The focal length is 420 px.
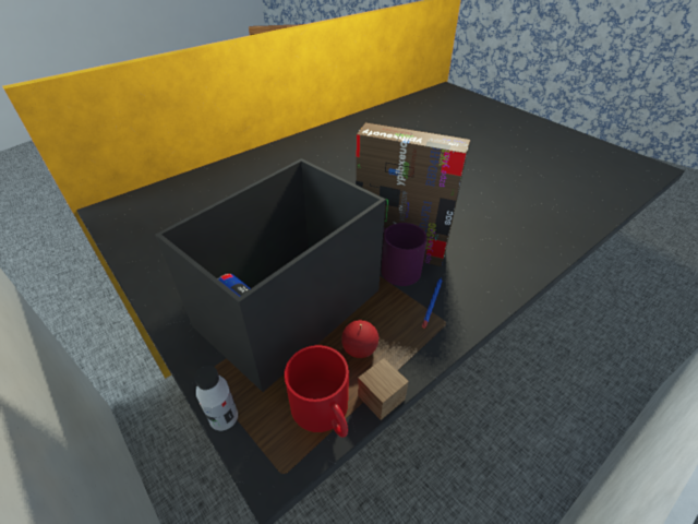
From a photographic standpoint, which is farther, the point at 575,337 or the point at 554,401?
the point at 575,337

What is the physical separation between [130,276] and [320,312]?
443 millimetres

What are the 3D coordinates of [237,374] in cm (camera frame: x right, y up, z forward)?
(-18.7, -18.9, 69.4)

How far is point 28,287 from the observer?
189.0cm

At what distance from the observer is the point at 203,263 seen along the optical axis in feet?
2.321

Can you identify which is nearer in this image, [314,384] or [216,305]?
[216,305]

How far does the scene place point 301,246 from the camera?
35.40 inches

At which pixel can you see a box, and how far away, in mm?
(413, 179), 772 mm

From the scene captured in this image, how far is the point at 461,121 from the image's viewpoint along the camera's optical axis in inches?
55.29

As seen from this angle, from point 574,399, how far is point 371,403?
3.926ft

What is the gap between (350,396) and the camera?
2.185 ft

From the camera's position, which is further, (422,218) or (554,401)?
(554,401)

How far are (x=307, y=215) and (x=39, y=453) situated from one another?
58.4cm

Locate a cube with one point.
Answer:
[382, 388]

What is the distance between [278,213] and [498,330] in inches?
18.64

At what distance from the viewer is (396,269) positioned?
0.818 m

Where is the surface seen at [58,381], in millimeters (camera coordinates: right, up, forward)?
(-670, -275, 957)

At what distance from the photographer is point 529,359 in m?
1.622

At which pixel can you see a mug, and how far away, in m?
(402, 261), 0.800 m

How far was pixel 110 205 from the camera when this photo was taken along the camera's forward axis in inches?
41.11
